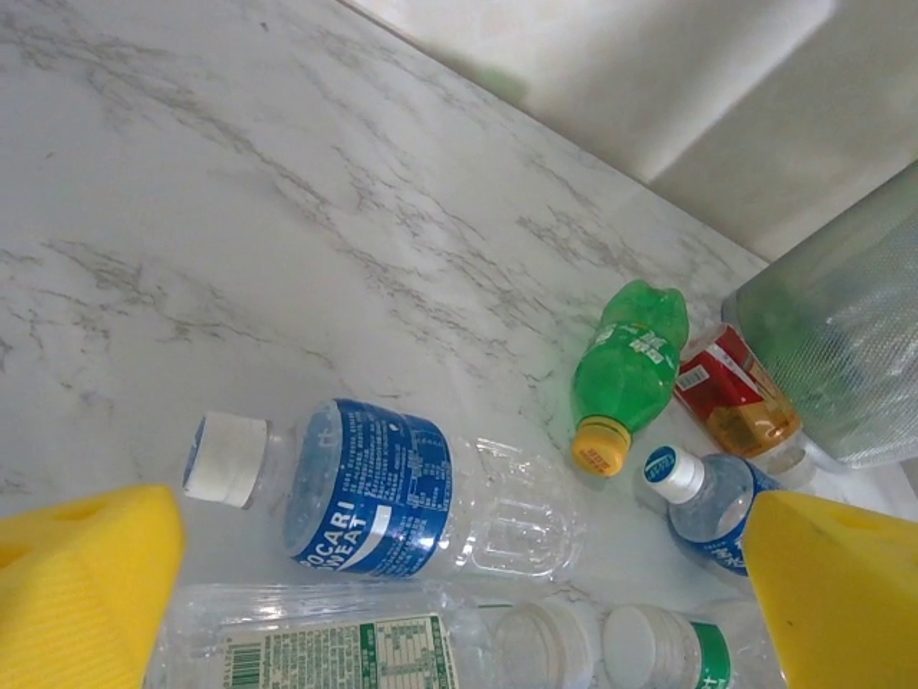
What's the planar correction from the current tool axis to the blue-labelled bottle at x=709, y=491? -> right 14.6 centimetres, then down 16.9 centimetres
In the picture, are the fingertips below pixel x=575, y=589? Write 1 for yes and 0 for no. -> 0
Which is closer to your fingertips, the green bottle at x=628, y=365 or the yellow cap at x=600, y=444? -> the yellow cap
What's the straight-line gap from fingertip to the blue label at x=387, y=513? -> 10.6 centimetres
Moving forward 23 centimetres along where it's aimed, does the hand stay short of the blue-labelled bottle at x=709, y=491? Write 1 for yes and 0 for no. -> 0
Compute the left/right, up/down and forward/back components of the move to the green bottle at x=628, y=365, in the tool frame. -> right 9.8 centimetres, then down 10.6 centimetres, then forward 22.0 centimetres
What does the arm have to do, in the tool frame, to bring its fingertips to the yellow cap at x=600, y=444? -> right 7.5 centimetres, then down 12.9 centimetres, then forward 17.4 centimetres
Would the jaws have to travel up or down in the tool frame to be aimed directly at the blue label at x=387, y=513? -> down
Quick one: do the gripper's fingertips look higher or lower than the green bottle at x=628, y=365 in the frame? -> lower
